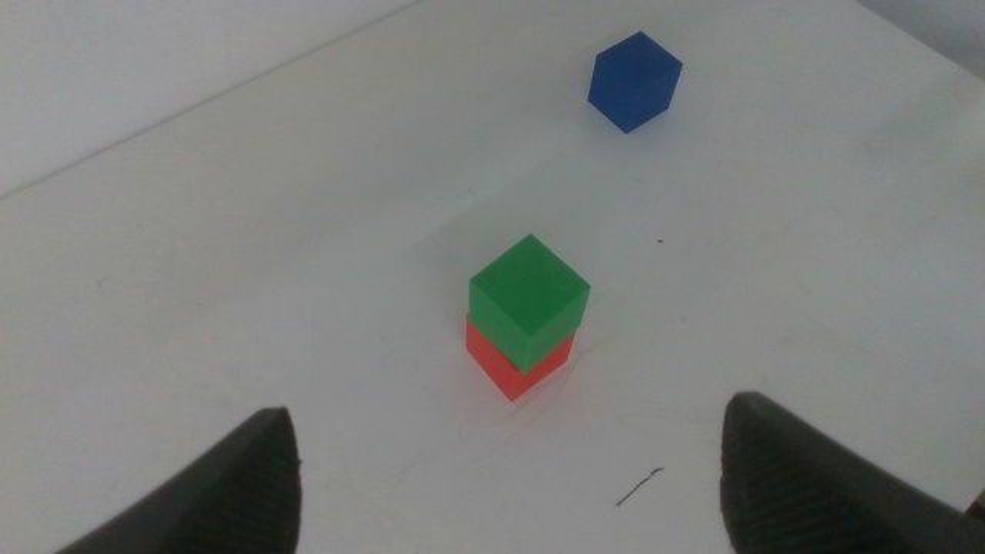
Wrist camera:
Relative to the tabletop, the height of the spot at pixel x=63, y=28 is 137 mm.
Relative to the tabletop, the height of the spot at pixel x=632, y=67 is 50 mm.
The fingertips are 329 mm off the tabletop.
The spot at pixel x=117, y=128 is 43 mm above the tabletop.
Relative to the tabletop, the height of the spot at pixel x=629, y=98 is 37 mm.
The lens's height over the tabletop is 445 mm.
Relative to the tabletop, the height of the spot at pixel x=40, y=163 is 46 mm.
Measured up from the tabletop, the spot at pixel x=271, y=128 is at 0 mm.
